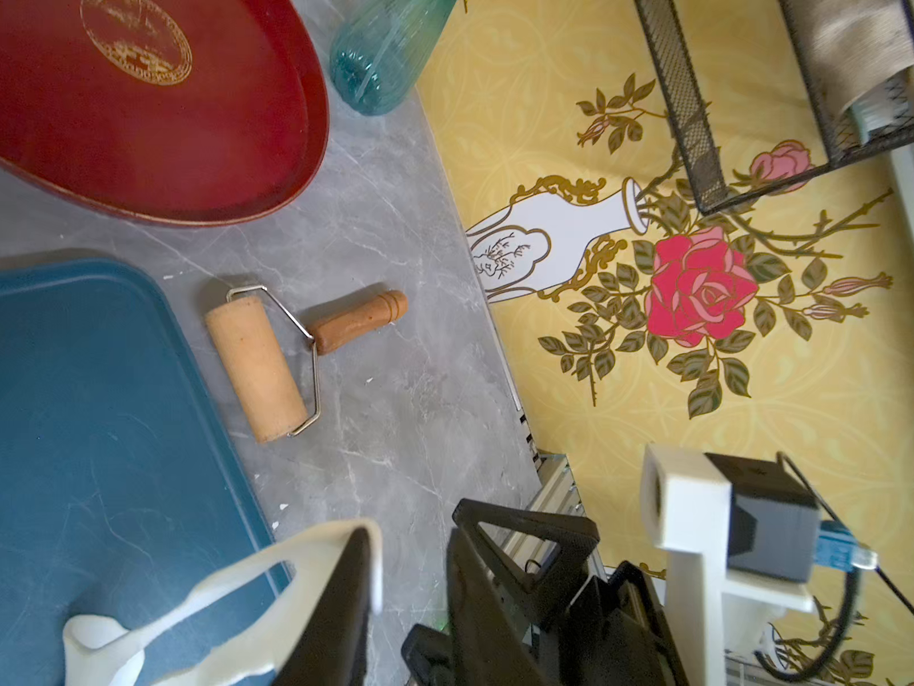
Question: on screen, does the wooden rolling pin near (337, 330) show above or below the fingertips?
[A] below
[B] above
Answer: B

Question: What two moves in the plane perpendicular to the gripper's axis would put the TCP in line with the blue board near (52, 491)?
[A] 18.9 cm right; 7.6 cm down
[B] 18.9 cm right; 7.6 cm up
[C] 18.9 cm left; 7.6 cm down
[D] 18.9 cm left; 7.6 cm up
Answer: C

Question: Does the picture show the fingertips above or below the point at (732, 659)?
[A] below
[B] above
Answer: B

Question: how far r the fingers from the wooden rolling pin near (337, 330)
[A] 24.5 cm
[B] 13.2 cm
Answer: A

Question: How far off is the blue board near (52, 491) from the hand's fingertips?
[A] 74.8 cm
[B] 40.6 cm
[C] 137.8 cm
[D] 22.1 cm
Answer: D

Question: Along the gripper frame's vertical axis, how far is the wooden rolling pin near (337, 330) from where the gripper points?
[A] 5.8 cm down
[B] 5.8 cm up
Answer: A

